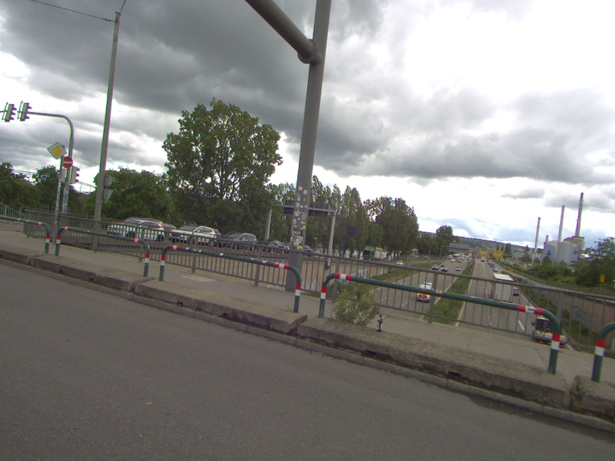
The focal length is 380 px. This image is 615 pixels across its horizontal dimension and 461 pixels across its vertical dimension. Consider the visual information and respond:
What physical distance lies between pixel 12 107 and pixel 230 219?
97.6 ft

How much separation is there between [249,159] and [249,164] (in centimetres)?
344

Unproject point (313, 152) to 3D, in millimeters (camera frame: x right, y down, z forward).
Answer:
(157, -1826, 9314)

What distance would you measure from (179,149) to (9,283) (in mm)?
44836

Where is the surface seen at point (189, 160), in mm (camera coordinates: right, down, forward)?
(-16245, -9298, 52701)

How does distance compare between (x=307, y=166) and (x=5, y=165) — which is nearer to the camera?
(x=307, y=166)

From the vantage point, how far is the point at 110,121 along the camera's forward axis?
67.8 ft

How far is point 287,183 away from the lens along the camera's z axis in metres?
78.8

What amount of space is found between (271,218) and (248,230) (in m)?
4.61

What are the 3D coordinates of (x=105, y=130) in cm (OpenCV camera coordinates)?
(-1079, -514, 2055)

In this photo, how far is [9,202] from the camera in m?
31.5

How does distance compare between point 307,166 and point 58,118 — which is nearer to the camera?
point 307,166

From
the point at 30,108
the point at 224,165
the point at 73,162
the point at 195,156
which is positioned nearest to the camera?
the point at 73,162

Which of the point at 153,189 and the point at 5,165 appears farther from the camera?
the point at 153,189

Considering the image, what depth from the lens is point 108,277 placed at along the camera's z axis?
7366 millimetres

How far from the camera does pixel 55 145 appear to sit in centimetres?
1287

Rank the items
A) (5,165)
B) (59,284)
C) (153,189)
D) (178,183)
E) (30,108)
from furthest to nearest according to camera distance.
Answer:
1. (178,183)
2. (153,189)
3. (5,165)
4. (30,108)
5. (59,284)

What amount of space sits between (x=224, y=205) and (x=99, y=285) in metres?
43.8

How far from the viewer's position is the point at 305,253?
8.72m

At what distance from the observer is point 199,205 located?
56.2 metres

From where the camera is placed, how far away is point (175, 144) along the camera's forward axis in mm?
49813

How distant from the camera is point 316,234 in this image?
76262 millimetres

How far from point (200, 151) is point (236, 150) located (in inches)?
187
